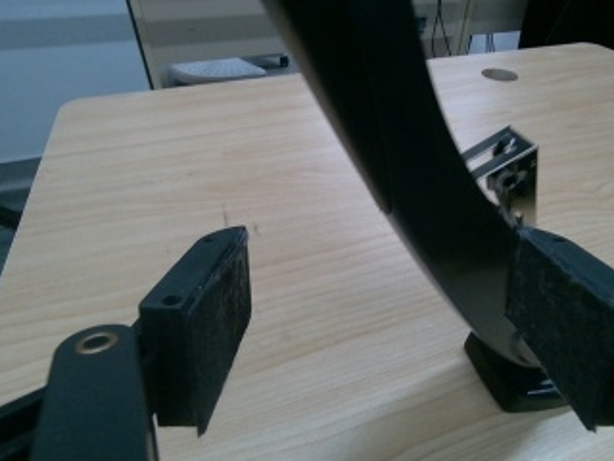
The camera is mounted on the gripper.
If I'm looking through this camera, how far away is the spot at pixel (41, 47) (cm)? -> 123.6
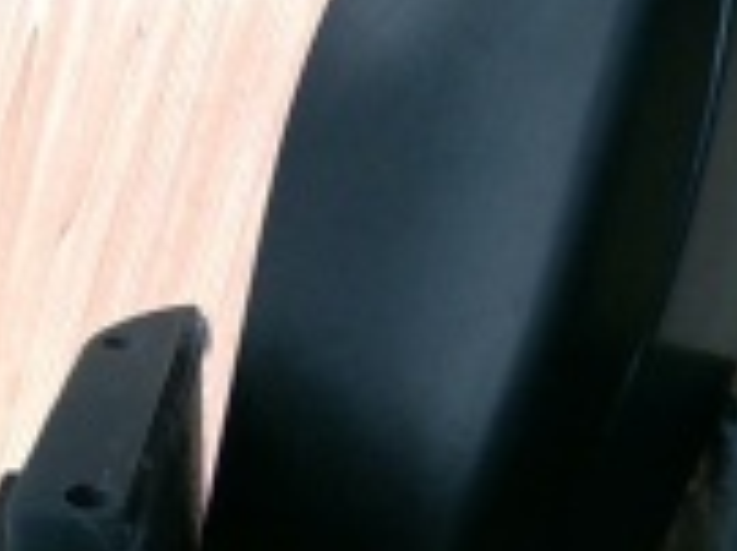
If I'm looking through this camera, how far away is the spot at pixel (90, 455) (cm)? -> 7.7
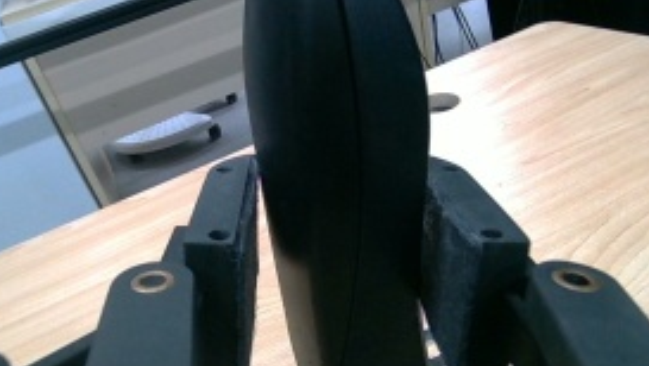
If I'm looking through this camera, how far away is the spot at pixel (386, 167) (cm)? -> 8.1
